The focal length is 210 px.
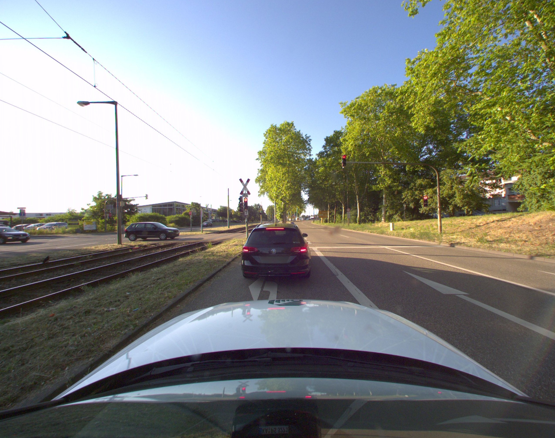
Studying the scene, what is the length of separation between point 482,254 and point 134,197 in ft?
135

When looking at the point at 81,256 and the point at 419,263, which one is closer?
the point at 419,263

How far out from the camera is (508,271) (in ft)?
19.1

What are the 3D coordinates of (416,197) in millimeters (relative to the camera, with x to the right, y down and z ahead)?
(18009, -2770, 26916)

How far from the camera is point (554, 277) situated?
5133 millimetres

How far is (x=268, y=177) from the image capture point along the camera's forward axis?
42.9m

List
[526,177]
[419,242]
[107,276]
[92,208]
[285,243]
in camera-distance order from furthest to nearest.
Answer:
1. [92,208]
2. [526,177]
3. [419,242]
4. [107,276]
5. [285,243]

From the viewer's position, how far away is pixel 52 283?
5.88 meters

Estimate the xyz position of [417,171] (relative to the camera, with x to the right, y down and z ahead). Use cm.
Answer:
(2294, -764, 3393)

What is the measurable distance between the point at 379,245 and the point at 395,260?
4.91m

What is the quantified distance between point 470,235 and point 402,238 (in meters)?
4.12

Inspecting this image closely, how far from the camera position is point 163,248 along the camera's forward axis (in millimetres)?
13575

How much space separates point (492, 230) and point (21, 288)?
20.6 metres

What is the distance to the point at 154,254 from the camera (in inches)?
411

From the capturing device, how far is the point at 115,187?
14958 millimetres

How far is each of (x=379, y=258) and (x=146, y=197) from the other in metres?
37.1

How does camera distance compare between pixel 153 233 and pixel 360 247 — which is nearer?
pixel 360 247

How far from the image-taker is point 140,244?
51.4ft

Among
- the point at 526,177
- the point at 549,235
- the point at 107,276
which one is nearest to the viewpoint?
the point at 107,276

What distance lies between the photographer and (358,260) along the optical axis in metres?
7.65

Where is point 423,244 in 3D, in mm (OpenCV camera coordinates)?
(8787, 1493, 12432)

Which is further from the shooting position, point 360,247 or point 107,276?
point 360,247

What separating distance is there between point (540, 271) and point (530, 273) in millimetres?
575
